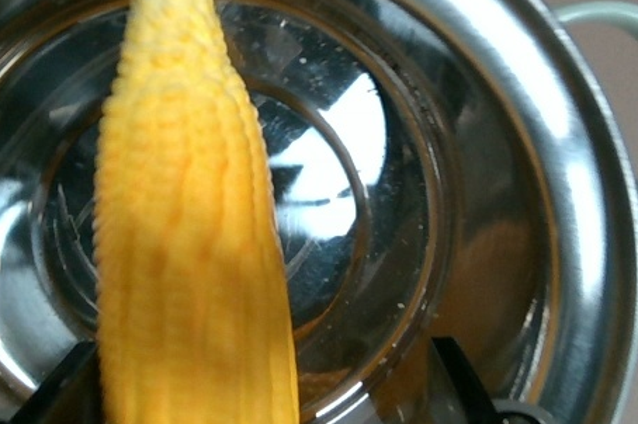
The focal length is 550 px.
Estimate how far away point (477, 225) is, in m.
0.20
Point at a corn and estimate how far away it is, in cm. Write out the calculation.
Position in the image: (183, 232)
Endpoints: (94, 228), (274, 213)
Apparent size = √((274 - 94)² + (228 - 213)²) = 181 px
Real size ≈ 4.7 cm
Distance from the camera = focal length × real size / apparent size = 550 × 4.7 / 181 = 14.3 cm
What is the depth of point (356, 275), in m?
0.24
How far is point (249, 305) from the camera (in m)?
0.14
